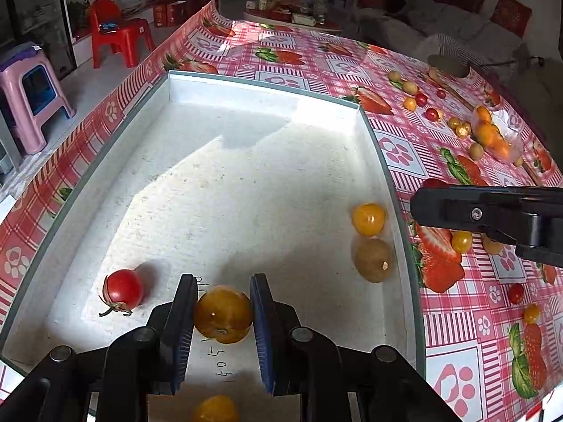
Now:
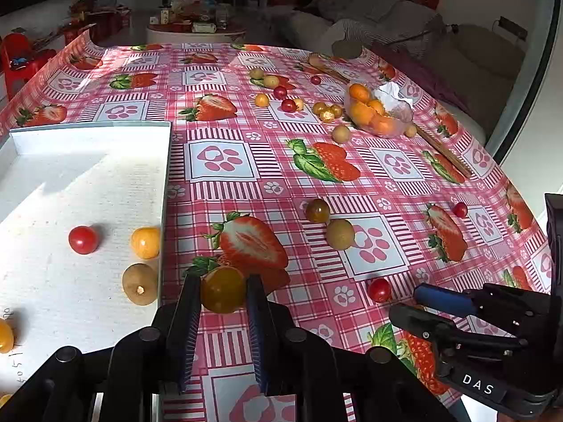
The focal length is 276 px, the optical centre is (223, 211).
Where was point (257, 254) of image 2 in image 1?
[442, 247]
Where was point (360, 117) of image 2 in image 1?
[486, 139]
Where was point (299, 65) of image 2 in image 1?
[421, 75]
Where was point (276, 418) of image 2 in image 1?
[458, 396]
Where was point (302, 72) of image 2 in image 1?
[426, 83]
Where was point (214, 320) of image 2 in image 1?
[424, 302]
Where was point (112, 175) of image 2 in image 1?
[304, 144]
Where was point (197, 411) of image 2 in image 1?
hidden
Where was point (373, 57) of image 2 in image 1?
[479, 80]
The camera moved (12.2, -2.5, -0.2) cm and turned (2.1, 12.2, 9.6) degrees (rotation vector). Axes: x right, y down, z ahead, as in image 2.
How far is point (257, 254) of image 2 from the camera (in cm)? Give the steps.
Same point in image 1: (442, 247)
Lens distortion: too large to triangulate
Depth by eye ≈ 21.7 cm
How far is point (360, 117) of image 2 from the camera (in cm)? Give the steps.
Same point in image 1: (486, 139)
Lens distortion: too large to triangulate
Depth by eye ≈ 36.1 cm
